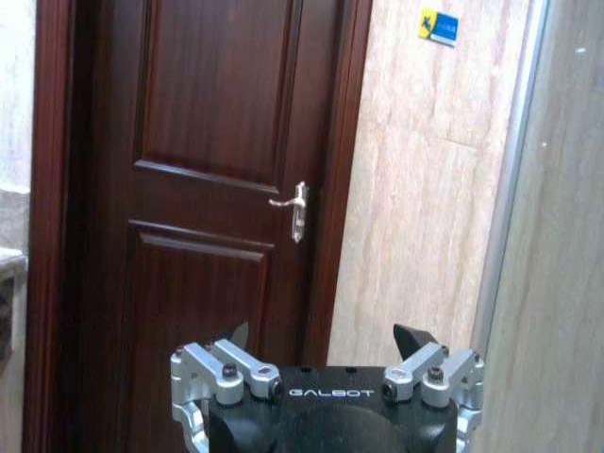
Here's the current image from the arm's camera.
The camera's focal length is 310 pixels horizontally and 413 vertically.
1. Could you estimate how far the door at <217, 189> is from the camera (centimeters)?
~93.1 centimetres.
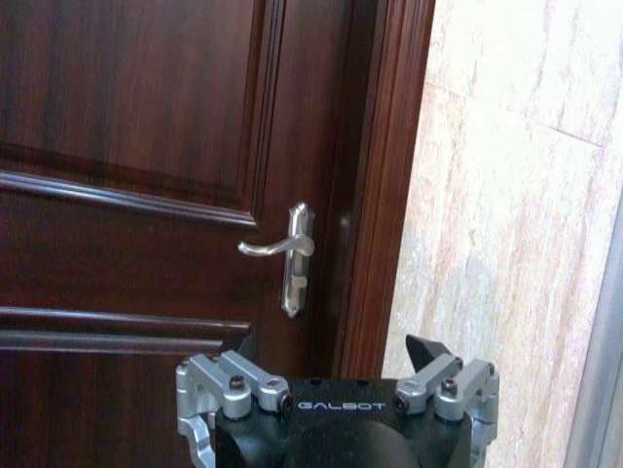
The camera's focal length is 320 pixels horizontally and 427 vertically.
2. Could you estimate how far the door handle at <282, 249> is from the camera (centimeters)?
~47.8 centimetres.
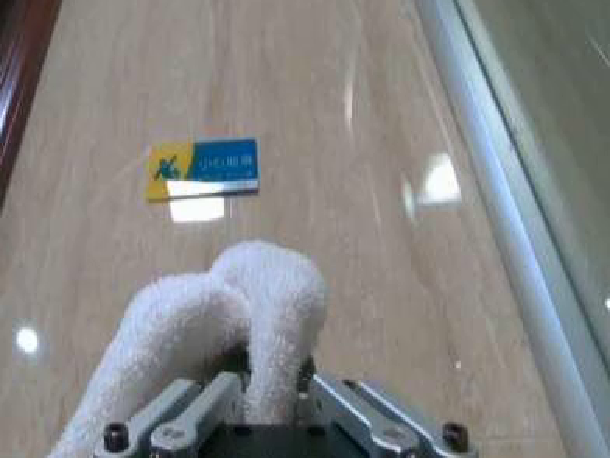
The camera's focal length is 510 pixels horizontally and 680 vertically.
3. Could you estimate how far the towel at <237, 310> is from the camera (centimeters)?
~19.6 centimetres.
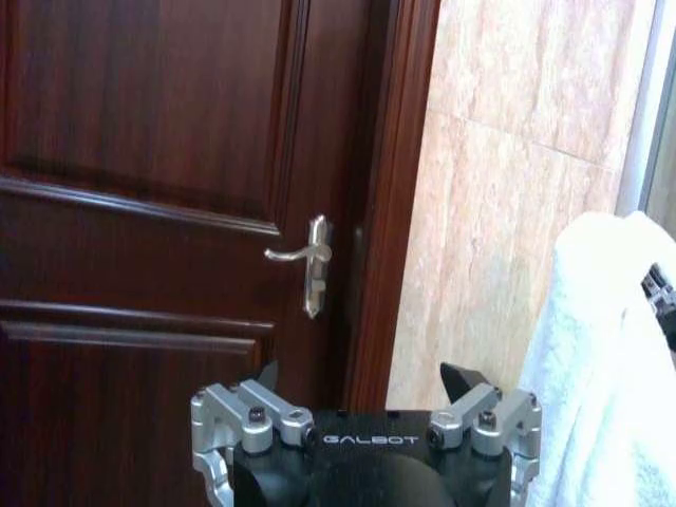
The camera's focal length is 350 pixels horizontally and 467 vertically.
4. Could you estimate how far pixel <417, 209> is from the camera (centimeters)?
~58.8 centimetres.
